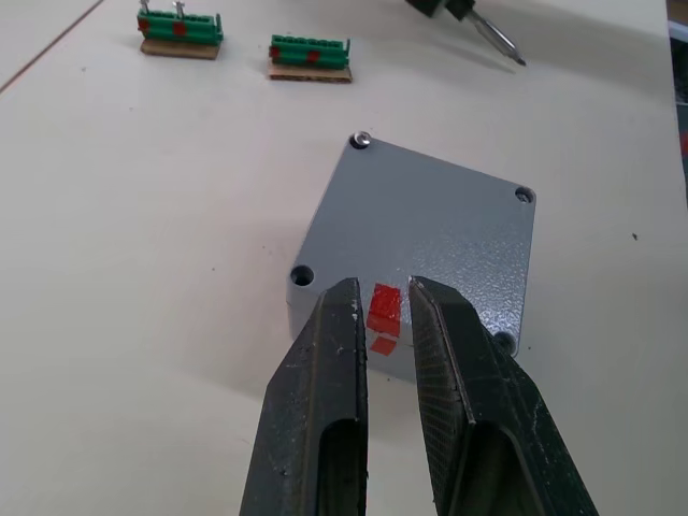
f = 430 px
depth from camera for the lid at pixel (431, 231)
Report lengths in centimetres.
Approximately 15.1 cm.
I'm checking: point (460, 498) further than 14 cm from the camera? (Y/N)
N.
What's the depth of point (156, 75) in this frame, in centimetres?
Approximately 24.9 cm.
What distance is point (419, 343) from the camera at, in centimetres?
Approximately 8.6 cm.
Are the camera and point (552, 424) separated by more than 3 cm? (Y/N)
Y.
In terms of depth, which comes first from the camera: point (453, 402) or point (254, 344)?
Point (453, 402).
